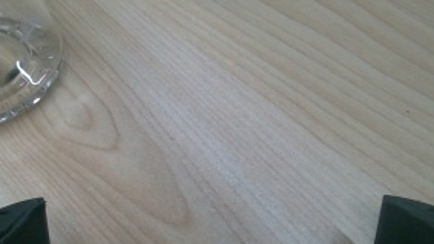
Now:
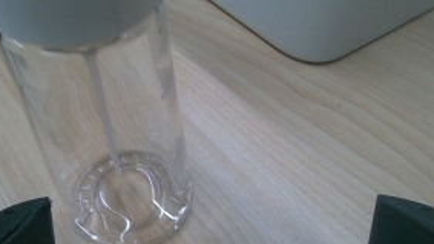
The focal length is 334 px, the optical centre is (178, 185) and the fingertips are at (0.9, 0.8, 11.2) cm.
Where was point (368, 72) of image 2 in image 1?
out of view
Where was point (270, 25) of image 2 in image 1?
out of view
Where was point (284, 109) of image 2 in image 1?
out of view
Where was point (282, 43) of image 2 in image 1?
out of view
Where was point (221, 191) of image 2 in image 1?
[103, 58]
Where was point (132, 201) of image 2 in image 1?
out of view
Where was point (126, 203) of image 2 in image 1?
out of view
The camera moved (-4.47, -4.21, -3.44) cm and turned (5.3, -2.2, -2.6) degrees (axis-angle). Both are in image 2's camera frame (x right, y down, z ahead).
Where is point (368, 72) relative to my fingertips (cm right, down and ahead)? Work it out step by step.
Same point in image 1: out of view, so can't triangulate
Depth by eye ~ 22.1 cm
Right of the camera ~ 12.8 cm
Down from the camera ~ -7.5 cm
From the fingertips = (right, down, depth) - fingertips = (12.8, -7.5, 22.1) - (0.9, 0.8, 11.2) = (11.9, -8.3, 10.9) cm
Between the fingers? no
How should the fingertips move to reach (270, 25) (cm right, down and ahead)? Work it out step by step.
Same point in image 1: out of view, so can't triangulate
Depth by eye ~ 22.5 cm
Right of the camera ~ 6.3 cm
Down from the camera ~ -10.9 cm
From the fingertips = (right, down, depth) - fingertips = (6.3, -10.9, 22.5) - (0.9, 0.8, 11.2) = (5.4, -11.7, 11.3) cm
Between the fingers? no
